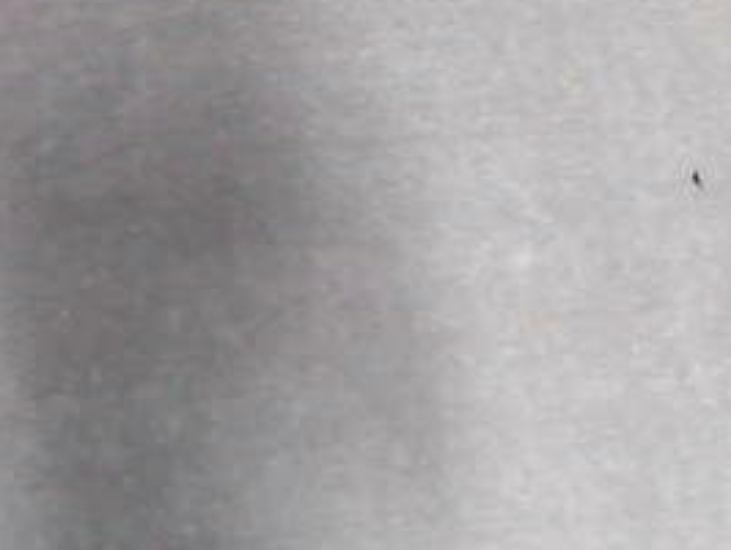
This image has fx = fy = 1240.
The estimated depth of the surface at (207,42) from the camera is 31.5 centimeters.
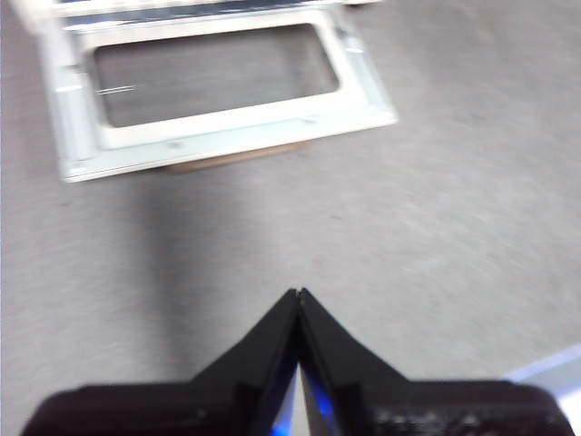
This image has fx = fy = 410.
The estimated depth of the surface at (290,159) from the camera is 40.5 centimeters.
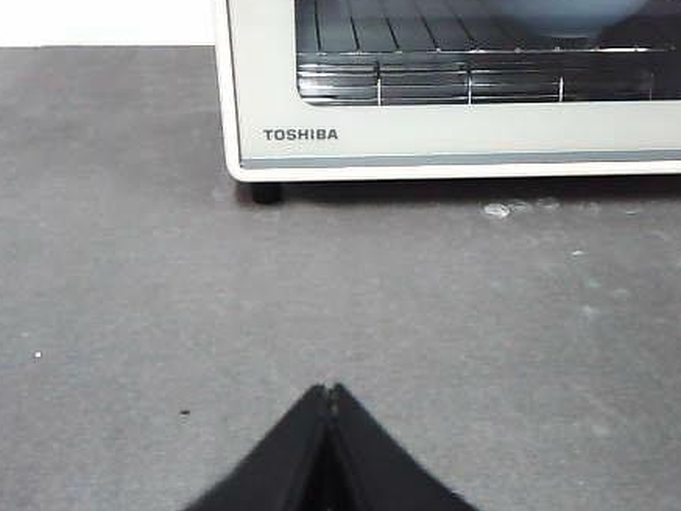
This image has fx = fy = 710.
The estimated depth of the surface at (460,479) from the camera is 25.8 centimeters.
